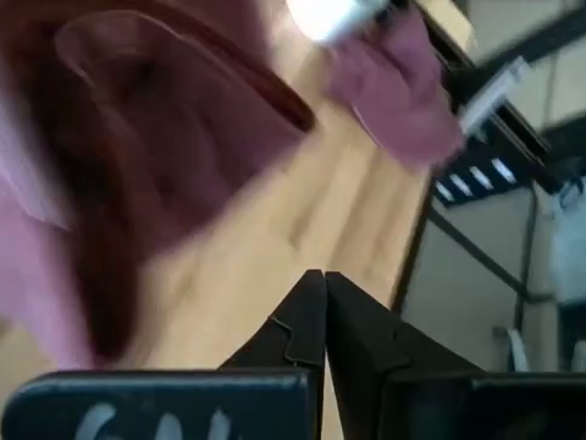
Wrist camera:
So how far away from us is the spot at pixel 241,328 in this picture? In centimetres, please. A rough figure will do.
about 36 centimetres
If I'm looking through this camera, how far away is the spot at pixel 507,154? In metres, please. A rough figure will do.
about 0.66 metres
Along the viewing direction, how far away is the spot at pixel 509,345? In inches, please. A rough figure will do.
about 74 inches
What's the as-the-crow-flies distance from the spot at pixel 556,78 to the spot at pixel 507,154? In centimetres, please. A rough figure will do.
about 246 centimetres
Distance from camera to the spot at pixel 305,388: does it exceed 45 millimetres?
nope
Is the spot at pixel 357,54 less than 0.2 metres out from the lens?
nope
